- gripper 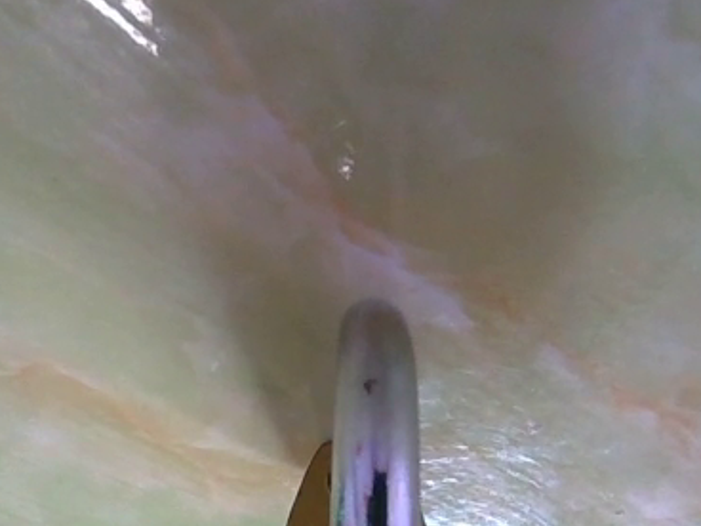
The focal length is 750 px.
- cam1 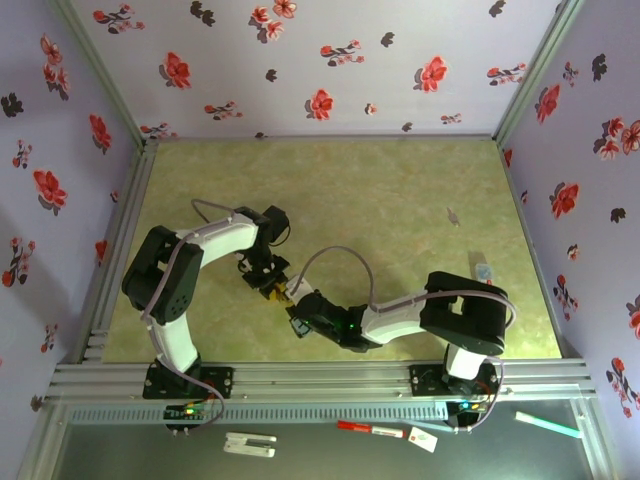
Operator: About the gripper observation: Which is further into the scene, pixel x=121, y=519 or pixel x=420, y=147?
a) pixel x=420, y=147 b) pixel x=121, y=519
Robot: b
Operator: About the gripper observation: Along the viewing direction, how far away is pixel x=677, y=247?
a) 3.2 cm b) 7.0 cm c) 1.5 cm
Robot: b
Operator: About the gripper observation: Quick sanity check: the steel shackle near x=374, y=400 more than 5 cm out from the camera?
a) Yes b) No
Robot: a
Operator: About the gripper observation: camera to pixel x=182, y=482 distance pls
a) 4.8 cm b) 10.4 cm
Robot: b
